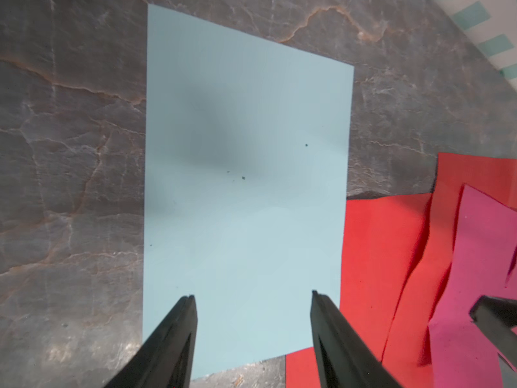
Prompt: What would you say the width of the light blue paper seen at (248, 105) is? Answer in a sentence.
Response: The light blue paper seen at (248, 105) measures 14.7 cm across.

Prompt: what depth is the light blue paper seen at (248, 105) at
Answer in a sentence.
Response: Relative to the camera, the light blue paper seen at (248, 105) sits at a depth of 14.2 cm.

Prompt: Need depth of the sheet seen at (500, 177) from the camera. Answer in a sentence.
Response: From the viewpoint of this photo, the sheet seen at (500, 177) is 26.7 cm away.

